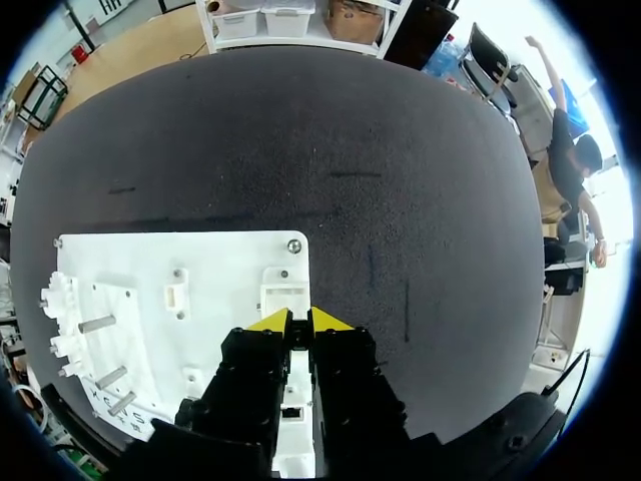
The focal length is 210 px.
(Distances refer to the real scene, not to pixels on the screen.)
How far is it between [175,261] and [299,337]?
10.6 centimetres

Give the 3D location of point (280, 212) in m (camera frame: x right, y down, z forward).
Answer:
(-0.020, -0.016, 0.154)

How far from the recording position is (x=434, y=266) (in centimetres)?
16.5

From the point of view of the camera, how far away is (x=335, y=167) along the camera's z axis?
0.538 ft

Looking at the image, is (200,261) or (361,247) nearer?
(200,261)

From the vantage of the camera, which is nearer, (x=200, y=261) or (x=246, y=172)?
(x=200, y=261)

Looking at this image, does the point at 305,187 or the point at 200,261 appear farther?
the point at 305,187

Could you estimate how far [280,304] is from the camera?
0.119 metres

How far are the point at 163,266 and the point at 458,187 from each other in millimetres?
280

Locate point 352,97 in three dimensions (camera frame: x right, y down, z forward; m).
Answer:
(0.043, -0.136, 0.176)

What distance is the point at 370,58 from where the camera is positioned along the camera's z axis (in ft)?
0.626

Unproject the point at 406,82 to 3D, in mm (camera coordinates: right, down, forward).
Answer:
(120, -187, 192)

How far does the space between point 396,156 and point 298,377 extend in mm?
201

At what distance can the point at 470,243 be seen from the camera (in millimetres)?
173

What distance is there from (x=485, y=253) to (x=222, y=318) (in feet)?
0.864

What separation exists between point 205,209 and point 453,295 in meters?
0.231

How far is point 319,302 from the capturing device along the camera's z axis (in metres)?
0.150

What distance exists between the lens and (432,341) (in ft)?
0.512

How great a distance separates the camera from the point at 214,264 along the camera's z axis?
0.446 ft

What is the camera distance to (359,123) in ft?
0.567
